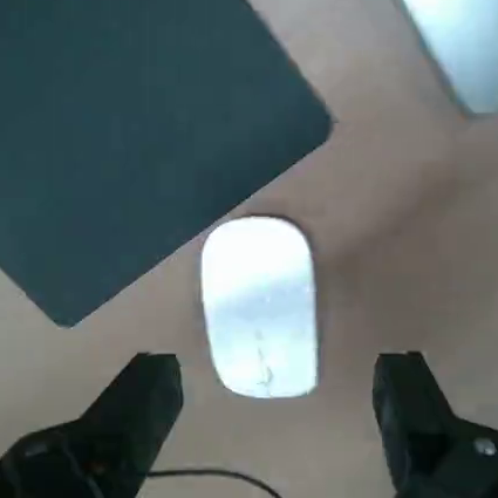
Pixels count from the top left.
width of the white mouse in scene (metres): 0.060
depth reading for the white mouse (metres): 0.232
